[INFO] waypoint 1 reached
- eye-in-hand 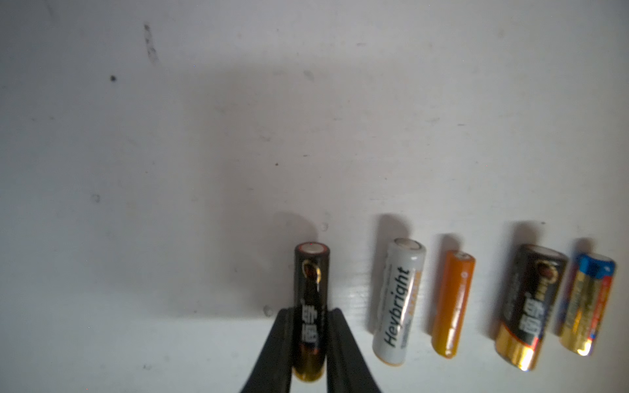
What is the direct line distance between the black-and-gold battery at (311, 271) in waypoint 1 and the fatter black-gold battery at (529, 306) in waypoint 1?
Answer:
9.1 centimeters
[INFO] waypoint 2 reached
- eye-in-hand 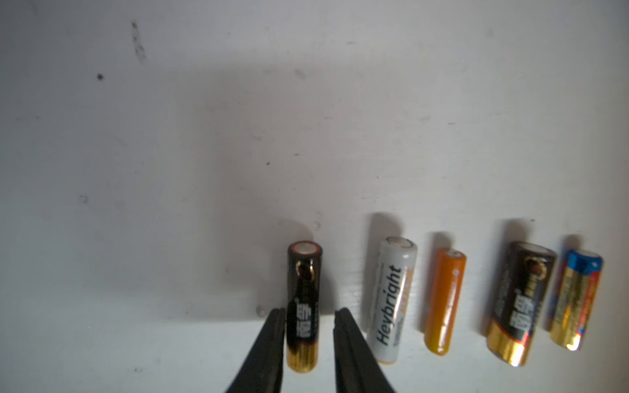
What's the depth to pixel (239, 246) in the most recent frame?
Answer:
9.3 centimeters
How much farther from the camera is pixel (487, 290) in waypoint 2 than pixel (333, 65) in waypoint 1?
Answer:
2.0 centimeters
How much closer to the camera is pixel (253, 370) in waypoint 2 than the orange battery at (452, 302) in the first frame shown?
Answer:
2.9 centimeters
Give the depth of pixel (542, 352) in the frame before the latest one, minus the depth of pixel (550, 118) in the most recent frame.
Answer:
2.0 centimeters
